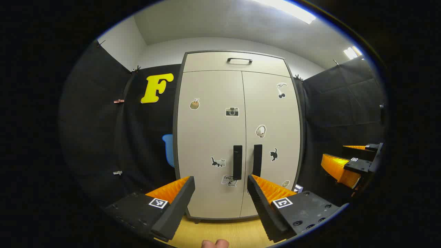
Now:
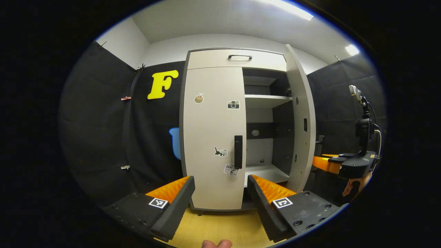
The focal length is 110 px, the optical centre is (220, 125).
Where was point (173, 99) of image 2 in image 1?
[167, 104]
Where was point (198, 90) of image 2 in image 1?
[194, 94]
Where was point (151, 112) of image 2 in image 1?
[144, 117]
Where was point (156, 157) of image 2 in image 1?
[149, 164]
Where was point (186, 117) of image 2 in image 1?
[180, 124]
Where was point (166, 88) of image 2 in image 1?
[160, 92]
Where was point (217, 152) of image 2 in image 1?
[214, 162]
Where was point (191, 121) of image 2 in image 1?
[186, 129]
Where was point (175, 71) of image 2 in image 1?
[171, 75]
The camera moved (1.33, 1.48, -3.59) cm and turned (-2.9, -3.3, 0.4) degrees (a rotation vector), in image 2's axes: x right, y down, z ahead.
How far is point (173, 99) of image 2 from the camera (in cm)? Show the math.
Same point in image 1: (167, 104)
Lens distortion: too large to triangulate
Depth by eye ≈ 84.1 cm
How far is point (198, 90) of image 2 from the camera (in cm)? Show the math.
Same point in image 1: (194, 94)
Lens distortion: too large to triangulate
Depth by eye ≈ 44.1 cm
